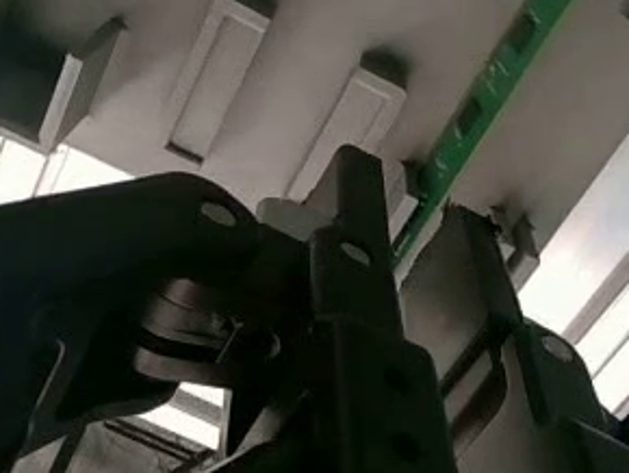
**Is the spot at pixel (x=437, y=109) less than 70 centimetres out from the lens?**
Yes.

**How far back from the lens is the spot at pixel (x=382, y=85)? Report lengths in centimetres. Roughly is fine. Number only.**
27

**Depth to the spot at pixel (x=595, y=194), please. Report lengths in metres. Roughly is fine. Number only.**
0.30

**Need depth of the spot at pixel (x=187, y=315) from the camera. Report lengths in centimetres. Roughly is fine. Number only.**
11

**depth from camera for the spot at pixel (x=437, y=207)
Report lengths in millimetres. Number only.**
270

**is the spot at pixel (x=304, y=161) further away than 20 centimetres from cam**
Yes.

